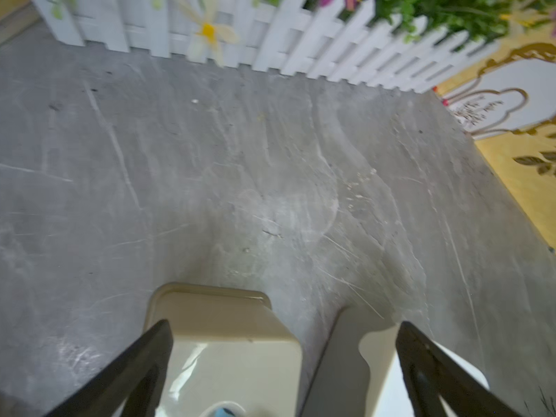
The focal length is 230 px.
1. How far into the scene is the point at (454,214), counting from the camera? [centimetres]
41.8
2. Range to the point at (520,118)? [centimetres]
41.5
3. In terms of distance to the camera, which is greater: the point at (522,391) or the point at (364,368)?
point at (522,391)
